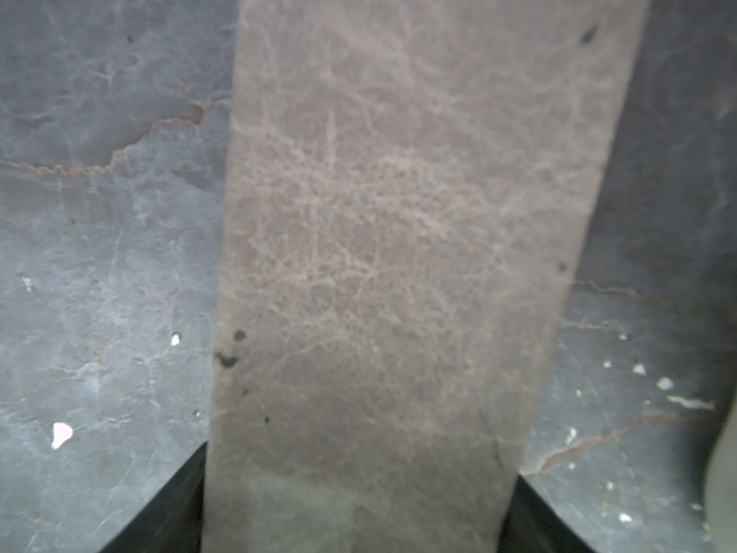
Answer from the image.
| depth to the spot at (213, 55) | 80 mm |
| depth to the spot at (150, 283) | 90 mm |
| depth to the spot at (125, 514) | 105 mm |
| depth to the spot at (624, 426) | 103 mm |
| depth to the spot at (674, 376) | 100 mm |
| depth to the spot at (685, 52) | 85 mm |
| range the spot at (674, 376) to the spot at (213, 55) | 157 mm |
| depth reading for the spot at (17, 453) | 99 mm |
